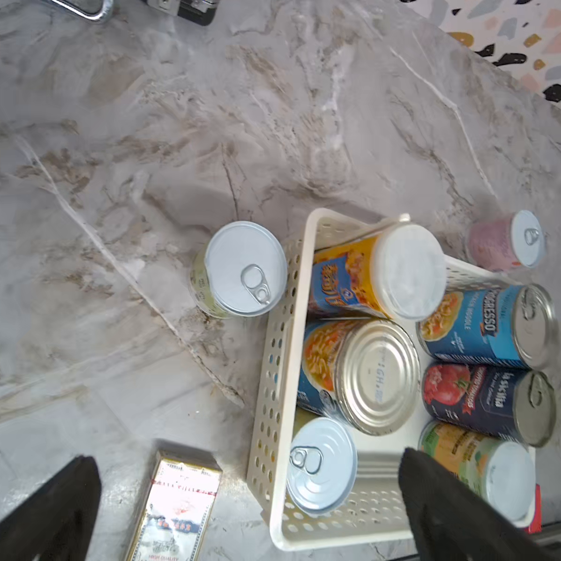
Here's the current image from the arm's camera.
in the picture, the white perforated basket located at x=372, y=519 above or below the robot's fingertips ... below
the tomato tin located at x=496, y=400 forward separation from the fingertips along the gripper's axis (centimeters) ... 18.3
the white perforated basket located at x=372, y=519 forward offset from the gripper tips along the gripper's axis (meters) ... 0.106
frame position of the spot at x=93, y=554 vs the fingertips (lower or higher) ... lower
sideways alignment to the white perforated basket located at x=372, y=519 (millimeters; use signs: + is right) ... +112
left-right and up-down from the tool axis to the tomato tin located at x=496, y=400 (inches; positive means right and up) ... [+10.2, -6.1]
